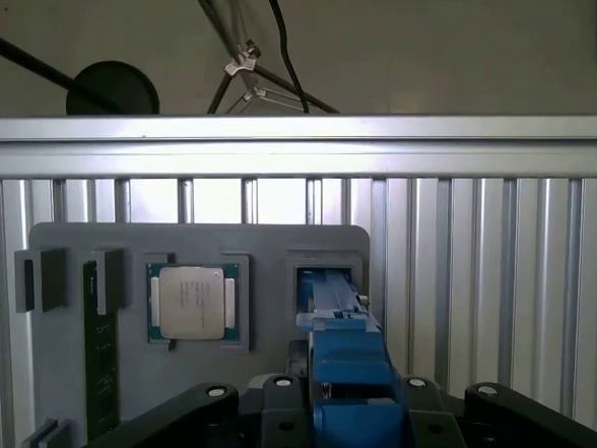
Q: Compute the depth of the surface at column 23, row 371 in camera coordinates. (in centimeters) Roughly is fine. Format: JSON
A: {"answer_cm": 25}
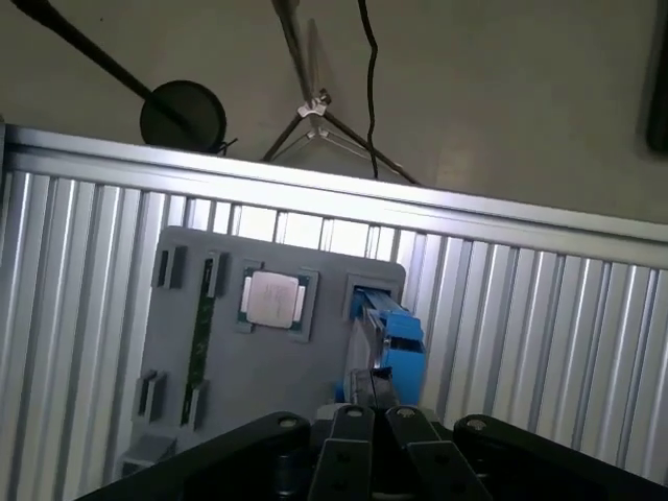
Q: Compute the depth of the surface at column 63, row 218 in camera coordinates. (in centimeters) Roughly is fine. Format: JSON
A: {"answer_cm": 35}
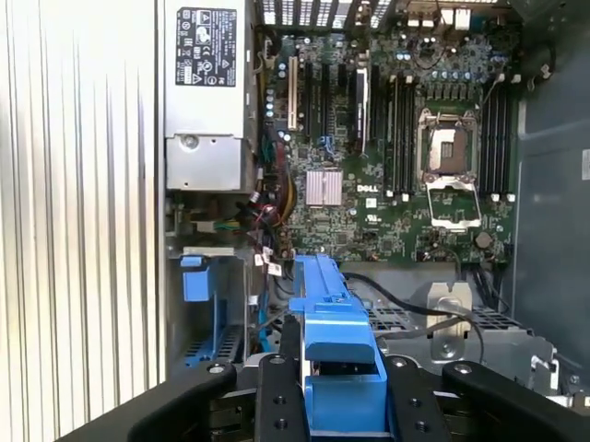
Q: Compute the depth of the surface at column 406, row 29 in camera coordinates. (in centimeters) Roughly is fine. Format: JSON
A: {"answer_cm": 45}
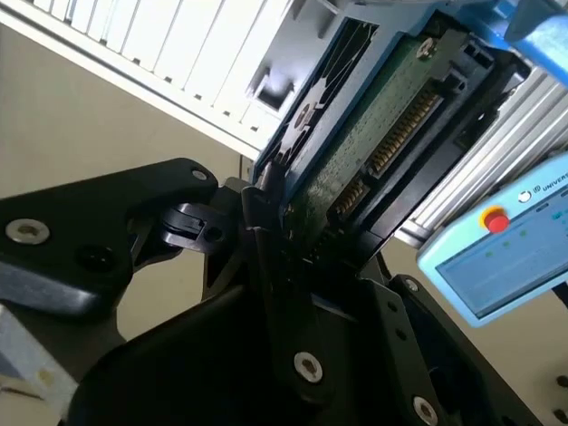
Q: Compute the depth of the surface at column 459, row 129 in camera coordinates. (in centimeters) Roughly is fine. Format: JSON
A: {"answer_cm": 9}
